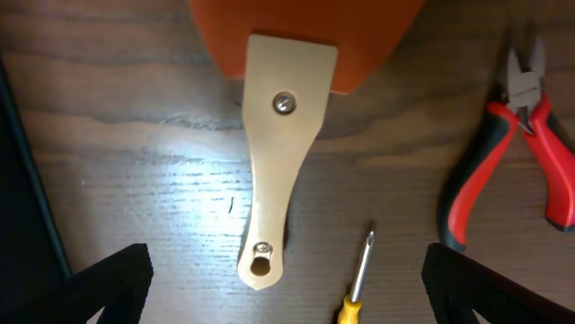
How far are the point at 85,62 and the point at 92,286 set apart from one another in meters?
0.100

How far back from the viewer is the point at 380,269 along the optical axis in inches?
6.91

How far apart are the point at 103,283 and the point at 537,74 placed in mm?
171

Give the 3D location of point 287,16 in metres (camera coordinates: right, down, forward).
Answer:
(0.001, -0.050, 0.101)

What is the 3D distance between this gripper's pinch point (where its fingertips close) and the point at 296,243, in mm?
73

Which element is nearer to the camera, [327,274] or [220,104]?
[220,104]

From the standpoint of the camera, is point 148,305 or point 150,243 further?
point 148,305

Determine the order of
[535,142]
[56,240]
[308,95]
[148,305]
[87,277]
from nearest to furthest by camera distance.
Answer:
[87,277], [308,95], [535,142], [56,240], [148,305]

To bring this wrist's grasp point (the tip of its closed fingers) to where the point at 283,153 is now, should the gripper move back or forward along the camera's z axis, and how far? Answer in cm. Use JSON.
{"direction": "forward", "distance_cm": 3.1}

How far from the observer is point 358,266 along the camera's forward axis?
17.1 cm

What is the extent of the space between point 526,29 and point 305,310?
188mm

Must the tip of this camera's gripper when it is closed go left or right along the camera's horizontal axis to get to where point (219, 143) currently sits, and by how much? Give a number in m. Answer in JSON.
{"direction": "left", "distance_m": 0.031}

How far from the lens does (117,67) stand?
12.5 centimetres

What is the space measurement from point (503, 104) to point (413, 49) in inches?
1.85

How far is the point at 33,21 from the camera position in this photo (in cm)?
11.7

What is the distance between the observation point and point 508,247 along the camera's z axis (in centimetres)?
17.1

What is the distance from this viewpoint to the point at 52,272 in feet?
0.535

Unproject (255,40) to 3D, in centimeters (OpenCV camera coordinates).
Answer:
(-1.1, -4.3, 10.4)

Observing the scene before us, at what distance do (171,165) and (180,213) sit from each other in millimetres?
29

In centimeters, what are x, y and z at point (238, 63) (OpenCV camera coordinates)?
(-1.7, -3.6, 10.9)

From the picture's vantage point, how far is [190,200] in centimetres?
15.3

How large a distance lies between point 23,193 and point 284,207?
13.1 centimetres

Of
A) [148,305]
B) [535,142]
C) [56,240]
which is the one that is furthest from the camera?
[148,305]

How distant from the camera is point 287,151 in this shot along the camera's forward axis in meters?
0.126

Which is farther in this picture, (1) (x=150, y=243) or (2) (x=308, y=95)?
(1) (x=150, y=243)

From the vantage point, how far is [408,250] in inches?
6.69

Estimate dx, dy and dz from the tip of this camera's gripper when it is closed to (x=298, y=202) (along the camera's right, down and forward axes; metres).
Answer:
(0.008, -0.013, 0.060)
